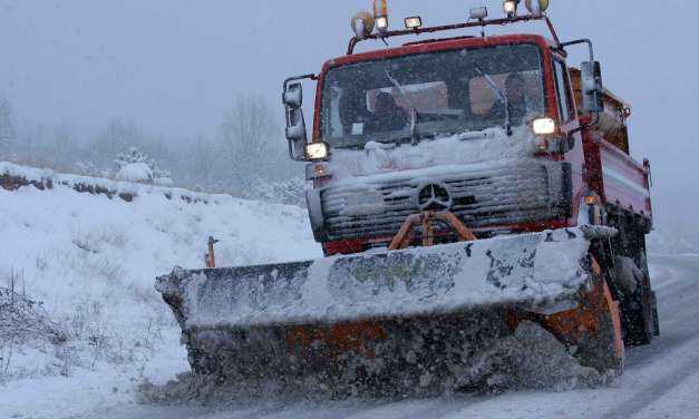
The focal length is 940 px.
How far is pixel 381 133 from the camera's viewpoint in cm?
690

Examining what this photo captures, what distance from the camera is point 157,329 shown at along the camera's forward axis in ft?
31.6

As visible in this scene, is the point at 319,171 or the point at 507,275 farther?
the point at 319,171

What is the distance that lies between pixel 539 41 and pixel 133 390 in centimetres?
382

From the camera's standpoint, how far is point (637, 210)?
961cm

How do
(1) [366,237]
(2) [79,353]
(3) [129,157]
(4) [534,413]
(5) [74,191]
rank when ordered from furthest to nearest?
(3) [129,157] > (5) [74,191] > (2) [79,353] > (1) [366,237] > (4) [534,413]

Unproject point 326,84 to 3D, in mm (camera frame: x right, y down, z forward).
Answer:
(-183, -981, 7340)

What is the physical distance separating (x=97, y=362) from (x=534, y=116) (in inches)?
159

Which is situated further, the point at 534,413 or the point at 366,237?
the point at 366,237

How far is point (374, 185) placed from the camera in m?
6.53

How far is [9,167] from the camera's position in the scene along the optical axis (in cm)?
1667

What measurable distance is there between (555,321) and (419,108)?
2187 millimetres

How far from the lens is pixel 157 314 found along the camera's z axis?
37.8ft

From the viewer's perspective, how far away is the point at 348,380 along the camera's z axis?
229 inches

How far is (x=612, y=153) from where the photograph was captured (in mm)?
8508

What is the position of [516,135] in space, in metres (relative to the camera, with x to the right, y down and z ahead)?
(1.14, -0.51, 6.40)

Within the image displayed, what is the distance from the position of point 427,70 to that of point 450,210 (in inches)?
50.9

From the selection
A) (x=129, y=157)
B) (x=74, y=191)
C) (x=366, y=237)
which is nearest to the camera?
(x=366, y=237)

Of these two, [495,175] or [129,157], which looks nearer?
[495,175]

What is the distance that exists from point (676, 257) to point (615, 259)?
23.3 meters

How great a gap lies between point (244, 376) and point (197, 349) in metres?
0.39

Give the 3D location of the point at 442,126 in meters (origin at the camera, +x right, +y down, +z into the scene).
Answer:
(0.67, -0.60, 6.75)

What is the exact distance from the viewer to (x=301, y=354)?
5.94 meters
